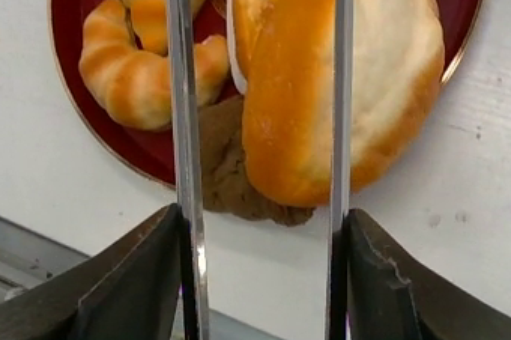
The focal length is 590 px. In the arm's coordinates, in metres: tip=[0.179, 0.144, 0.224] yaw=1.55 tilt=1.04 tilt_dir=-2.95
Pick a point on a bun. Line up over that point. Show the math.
Bun: at (399, 36)
Going straight down, the gripper lands at: (401, 226)
Gap right in the image ≈ 0.014 m
Gap up in the image ≈ 0.088 m
Image right, in the arm's axes = (cos(yaw), sin(yaw)) = (cos(1.55), sin(1.55)) = (0.021, 1.000)
Image up, in the arm's axes = (-sin(yaw), cos(yaw)) = (-1.000, 0.021)
Move = gap right * image right + gap up * image up = 0.014 * (0.021, 1.000) + 0.088 * (-1.000, 0.021) = (-0.088, 0.016) m
Goal = tip + move = (0.179, 0.144) + (-0.088, 0.016) = (0.091, 0.160) m
Length of the move = sqrt((-0.088)^2 + 0.016^2) = 0.089 m
Lined up to begin with (within 0.02 m)? 0.089 >= 0.02, so no
